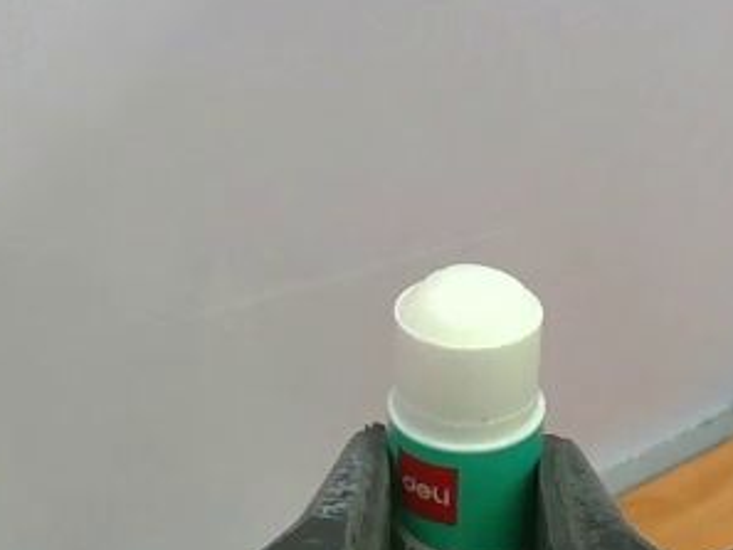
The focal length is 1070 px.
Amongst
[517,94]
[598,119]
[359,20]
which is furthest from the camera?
[598,119]

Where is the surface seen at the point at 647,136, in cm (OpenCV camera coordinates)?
(15.5, -7.6, 57.8)

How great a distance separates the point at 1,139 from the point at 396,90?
0.534ft

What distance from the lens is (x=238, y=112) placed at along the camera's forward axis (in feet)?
1.363

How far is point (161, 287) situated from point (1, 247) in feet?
0.229

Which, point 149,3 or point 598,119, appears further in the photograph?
point 598,119

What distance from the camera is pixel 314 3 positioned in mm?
410

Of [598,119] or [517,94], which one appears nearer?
[517,94]

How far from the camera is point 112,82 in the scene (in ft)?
1.246

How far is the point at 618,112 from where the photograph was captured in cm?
54.9

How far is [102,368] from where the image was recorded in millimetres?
444

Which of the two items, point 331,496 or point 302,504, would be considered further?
point 302,504

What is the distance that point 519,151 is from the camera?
20.61 inches

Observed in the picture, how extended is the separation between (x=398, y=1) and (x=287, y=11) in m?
0.050

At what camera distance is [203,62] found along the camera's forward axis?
39.6cm

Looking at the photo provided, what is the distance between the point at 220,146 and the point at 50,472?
156 mm

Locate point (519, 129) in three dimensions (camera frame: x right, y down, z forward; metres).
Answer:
(0.075, -0.070, 0.514)

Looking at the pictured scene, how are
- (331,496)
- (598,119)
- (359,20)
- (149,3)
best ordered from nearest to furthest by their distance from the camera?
(331,496)
(149,3)
(359,20)
(598,119)

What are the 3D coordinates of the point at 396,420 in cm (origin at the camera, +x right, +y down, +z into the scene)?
(0.4, 1.8, 12.8)

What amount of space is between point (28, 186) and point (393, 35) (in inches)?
6.06

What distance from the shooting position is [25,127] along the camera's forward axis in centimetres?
37.1

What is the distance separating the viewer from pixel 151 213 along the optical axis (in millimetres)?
419
